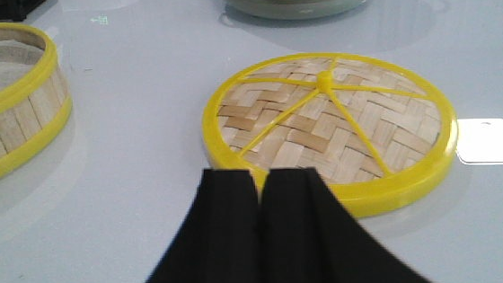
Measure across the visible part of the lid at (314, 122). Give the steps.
Actual span ≈ 21.1 cm
Endpoints: (214, 94), (450, 161)
Span in the image = √((450 - 214)² + (161 - 94)²) = 245 px
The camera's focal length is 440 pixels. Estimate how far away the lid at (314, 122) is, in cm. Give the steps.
Distance from the camera = focal length · actual span / span in the image = 440 · 21.1 / 245 = 37.9 cm
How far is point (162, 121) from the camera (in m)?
0.43
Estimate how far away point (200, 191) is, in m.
0.10
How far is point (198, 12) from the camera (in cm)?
66.8
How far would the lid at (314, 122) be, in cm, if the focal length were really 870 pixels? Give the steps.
Distance from the camera = focal length · actual span / span in the image = 870 · 21.1 / 245 = 74.9 cm
